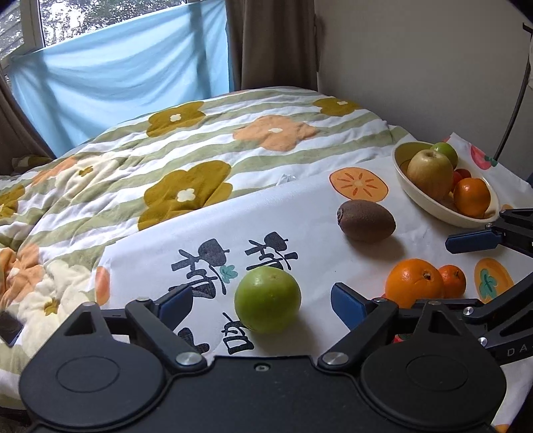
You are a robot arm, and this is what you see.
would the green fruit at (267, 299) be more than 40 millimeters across yes
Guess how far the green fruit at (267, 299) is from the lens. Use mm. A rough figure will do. ~173 millimeters
